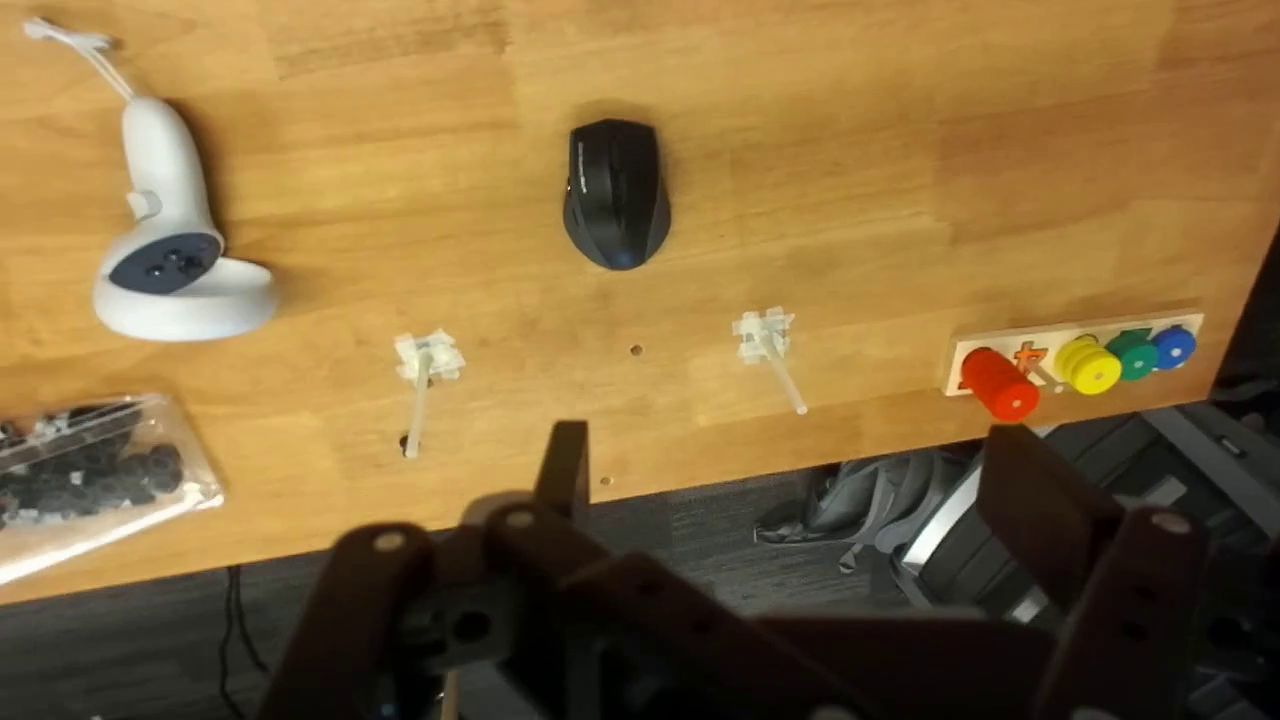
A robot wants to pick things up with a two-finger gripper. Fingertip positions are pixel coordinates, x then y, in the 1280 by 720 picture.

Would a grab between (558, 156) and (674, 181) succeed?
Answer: Yes

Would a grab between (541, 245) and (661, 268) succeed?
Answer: No

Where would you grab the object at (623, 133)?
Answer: [[549, 190], [685, 196]]

